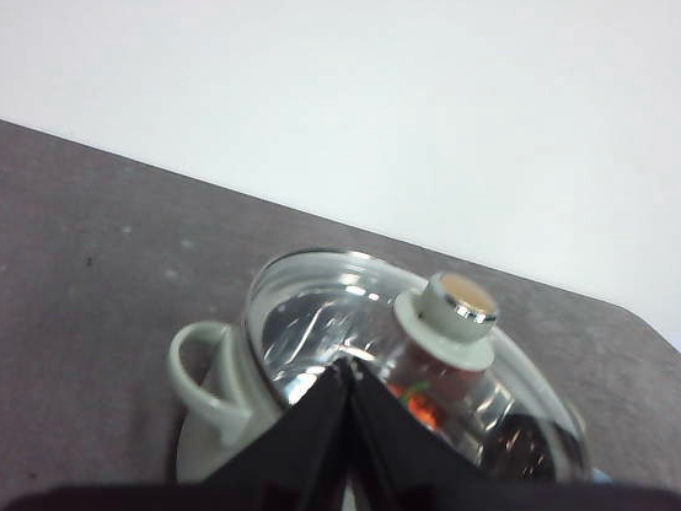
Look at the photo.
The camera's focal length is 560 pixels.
[request] what depth is the point at (x=322, y=205) at
[reply] 0.902m
[request] What distance is there between the point at (x=606, y=195) and the point at (x=46, y=81)?
[reply] 0.914m
[request] For this image, determine the depth of the point at (x=294, y=60).
[reply] 0.769m
[request] how far away is the point at (x=84, y=65) from the camera in this shot
[reply] 0.711m
[request] Is the point at (x=520, y=197) nearer the camera than the point at (x=46, y=81), or is it the reverse?
[reply] the point at (x=46, y=81)
[request] depth from camera for the point at (x=606, y=195)
[reply] 1.019m
[request] Quick one: depth of the point at (x=660, y=421)?
[reply] 0.764m
